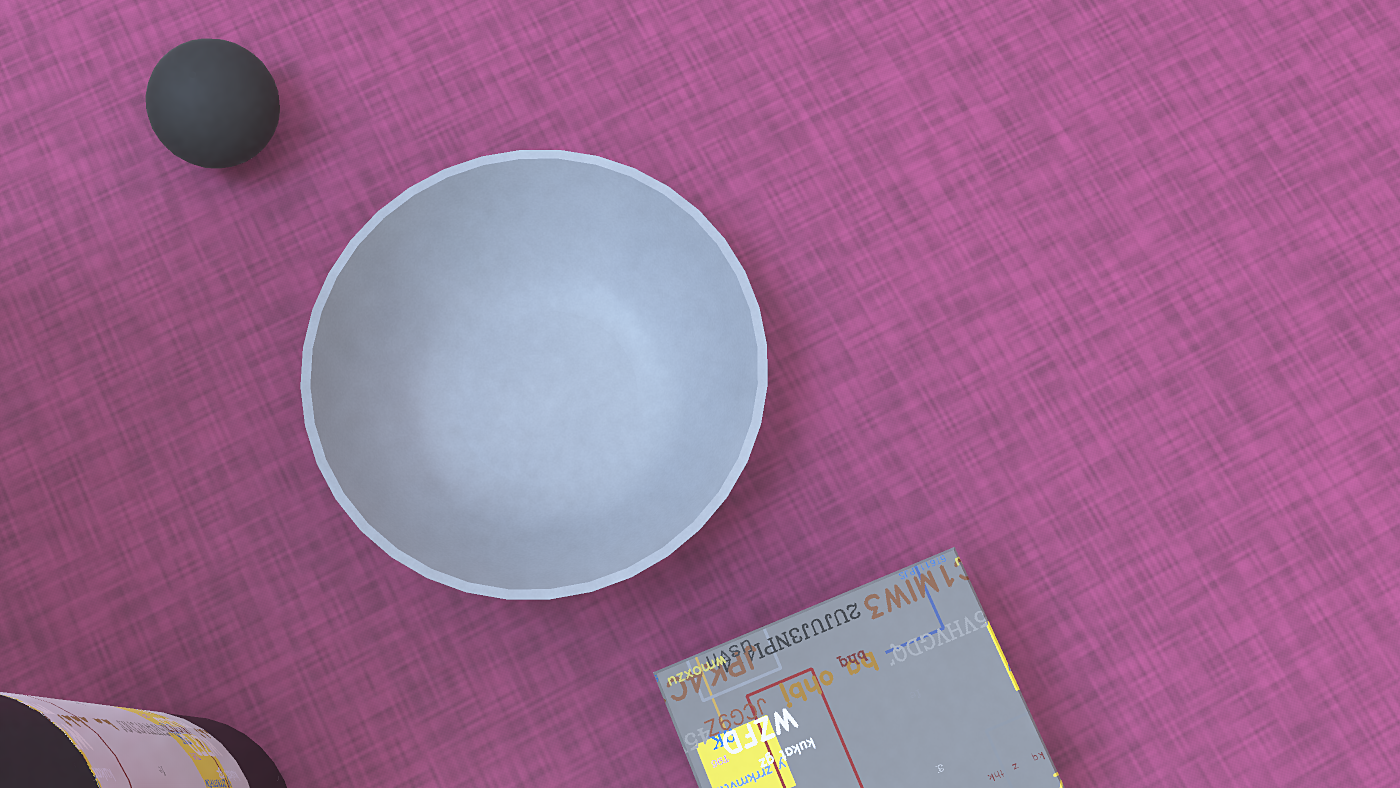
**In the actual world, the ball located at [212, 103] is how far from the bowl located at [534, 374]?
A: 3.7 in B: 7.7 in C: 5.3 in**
C

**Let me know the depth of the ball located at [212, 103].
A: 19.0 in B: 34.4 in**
A

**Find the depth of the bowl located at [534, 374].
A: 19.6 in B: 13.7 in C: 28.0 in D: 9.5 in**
A

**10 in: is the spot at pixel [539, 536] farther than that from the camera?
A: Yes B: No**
A

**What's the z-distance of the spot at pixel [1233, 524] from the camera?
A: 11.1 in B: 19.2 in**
B

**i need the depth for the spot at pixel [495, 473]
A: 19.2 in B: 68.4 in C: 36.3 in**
A

